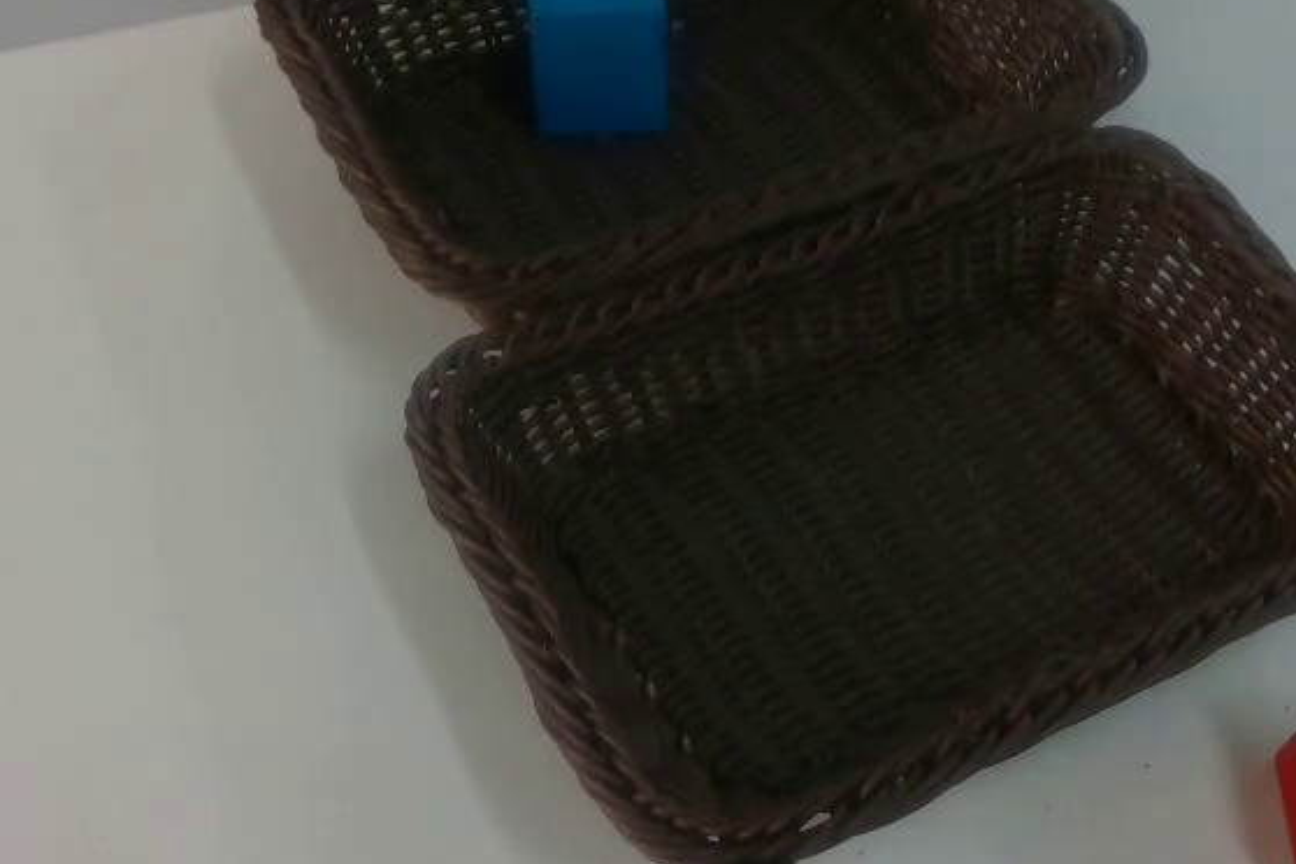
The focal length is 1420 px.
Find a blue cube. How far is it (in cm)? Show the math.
Position in the image: (600, 33)
Edges: (533, 58), (667, 58)
Span in pixels = 667 - 533 = 134 px
True span: about 5.0 cm
Depth = focal length * true span / span in pixels = 1420 * 5.0 / 134 = 53.0 cm
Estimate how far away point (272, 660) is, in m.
0.449
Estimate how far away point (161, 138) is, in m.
0.565
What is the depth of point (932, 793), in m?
0.381
